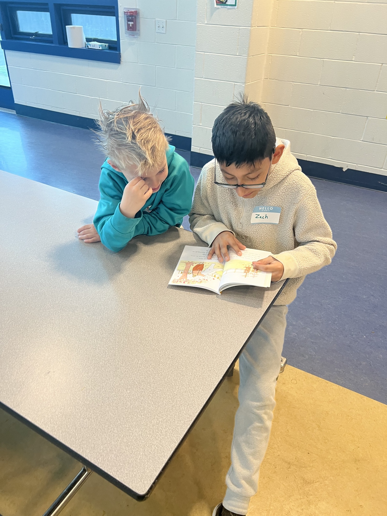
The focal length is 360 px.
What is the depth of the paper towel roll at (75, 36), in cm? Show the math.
Edges: (75, 25), (75, 47)
True size ≈ 24.2 cm
Size in pixels = 47 - 25 = 22 px
Distance from the camera = focal length · true size / size in pixels = 360 · 24.2 / 22 = 396.0 cm
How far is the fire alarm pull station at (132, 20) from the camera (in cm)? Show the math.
Edges: (131, 8), (132, 36)
True size ≈ 26.9 cm
Size in pixels = √((132 - 131)² + (36 - 8)²) = 28 px
Distance from the camera = focal length · true size / size in pixels = 360 · 26.9 / 28 = 345.9 cm
